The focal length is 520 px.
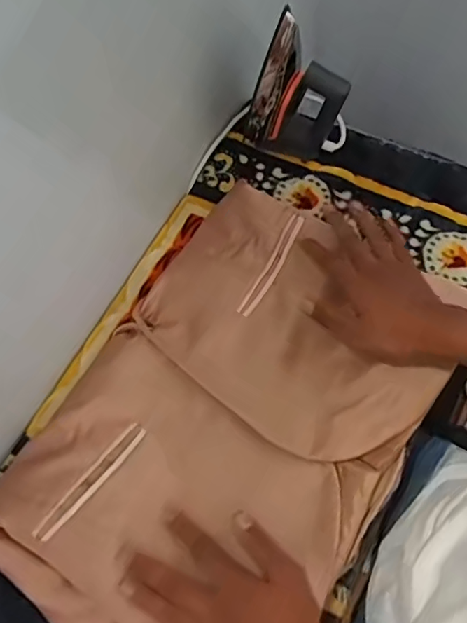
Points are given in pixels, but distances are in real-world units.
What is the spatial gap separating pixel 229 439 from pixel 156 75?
58.5 cm

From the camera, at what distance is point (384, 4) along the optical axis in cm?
53.1

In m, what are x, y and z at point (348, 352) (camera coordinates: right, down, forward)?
(0.128, 0.045, 0.571)

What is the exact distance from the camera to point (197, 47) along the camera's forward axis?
0.760 m

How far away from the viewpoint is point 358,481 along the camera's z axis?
0.540 m

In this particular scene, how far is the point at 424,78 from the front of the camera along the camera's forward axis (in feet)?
1.960

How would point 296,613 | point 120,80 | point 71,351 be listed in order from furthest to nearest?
point 120,80, point 71,351, point 296,613

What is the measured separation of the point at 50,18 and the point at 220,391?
2.272ft

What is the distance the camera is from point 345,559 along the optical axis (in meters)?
0.513

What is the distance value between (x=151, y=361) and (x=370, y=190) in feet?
1.191

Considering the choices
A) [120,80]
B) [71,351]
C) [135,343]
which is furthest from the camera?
[120,80]

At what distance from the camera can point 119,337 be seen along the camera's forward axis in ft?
2.081

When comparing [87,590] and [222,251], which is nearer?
[87,590]

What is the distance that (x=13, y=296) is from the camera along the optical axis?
524 millimetres

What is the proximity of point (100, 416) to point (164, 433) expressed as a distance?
0.073m

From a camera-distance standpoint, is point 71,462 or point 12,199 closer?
point 12,199

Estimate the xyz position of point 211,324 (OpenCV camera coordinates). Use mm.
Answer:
(-24, 14, 607)

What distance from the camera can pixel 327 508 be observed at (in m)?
0.544

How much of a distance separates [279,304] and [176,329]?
0.409 ft

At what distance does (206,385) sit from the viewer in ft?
1.924

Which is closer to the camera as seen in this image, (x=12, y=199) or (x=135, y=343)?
(x=12, y=199)

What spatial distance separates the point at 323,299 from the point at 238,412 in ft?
0.511

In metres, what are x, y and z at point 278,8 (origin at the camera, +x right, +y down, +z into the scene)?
(0.057, -0.387, 0.637)
